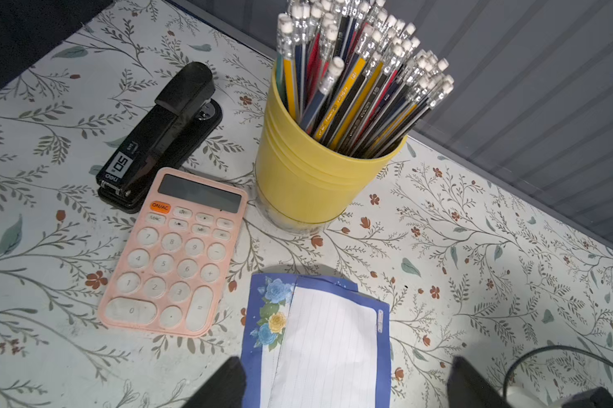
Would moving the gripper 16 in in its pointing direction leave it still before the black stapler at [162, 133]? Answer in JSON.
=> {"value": false}
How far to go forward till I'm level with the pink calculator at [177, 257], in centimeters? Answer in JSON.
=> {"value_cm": 14.5}
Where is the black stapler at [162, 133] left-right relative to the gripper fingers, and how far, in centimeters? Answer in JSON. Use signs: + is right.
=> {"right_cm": -16.8}
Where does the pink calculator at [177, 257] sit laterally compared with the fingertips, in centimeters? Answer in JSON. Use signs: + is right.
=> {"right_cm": -15.2}
